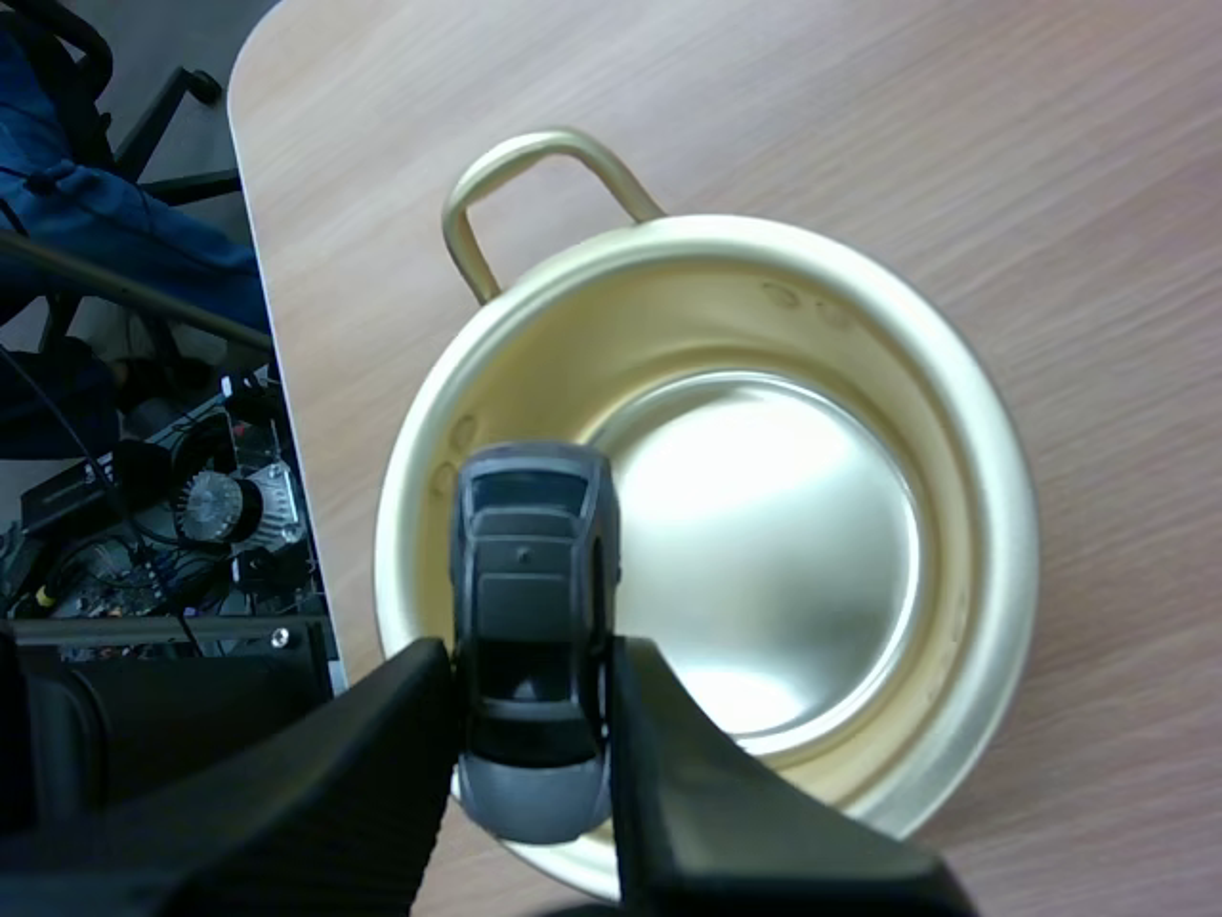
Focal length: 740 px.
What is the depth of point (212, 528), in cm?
86.6
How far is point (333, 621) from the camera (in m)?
0.302
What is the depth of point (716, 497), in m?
0.243
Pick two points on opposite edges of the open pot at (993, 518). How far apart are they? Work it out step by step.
Actual span ≈ 16.3 cm
Edge pixels: (428, 375), (1038, 591)
Span in the image = √((1038 - 428)² + (591 - 375)²) = 647 px
